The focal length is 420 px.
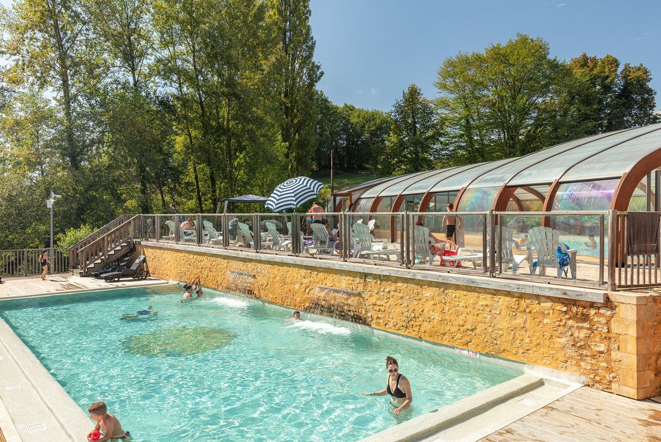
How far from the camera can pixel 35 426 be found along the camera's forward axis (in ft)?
17.6

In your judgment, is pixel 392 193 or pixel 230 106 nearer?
pixel 392 193

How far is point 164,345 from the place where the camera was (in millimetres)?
10055

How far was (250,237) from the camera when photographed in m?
14.6

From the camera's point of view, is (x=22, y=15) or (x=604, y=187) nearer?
(x=604, y=187)

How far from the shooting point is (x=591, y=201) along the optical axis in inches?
412

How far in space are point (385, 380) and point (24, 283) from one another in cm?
1722

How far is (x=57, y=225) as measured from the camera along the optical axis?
27000mm

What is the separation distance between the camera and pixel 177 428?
240 inches

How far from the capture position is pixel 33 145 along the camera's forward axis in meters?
27.4

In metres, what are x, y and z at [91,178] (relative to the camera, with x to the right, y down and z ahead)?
(-15.88, -2.80, 27.80)

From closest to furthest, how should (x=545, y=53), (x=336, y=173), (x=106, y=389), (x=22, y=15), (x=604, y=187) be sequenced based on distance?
1. (x=106, y=389)
2. (x=604, y=187)
3. (x=22, y=15)
4. (x=545, y=53)
5. (x=336, y=173)

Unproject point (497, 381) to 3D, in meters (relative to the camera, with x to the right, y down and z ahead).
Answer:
(2.89, 2.76, 7.22)

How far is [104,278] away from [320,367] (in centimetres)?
1446

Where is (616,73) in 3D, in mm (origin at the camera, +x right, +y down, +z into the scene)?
(28175, -14564, 41312)

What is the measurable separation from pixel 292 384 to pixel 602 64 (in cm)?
4791

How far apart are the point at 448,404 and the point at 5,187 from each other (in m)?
31.0

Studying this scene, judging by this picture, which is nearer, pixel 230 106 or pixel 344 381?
pixel 344 381

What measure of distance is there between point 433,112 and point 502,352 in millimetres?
36843

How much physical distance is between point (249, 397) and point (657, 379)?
6262 mm

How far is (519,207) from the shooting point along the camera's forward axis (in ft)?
48.1

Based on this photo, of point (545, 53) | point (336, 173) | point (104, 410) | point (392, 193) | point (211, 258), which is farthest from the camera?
point (336, 173)

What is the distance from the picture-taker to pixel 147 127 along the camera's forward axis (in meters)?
27.8
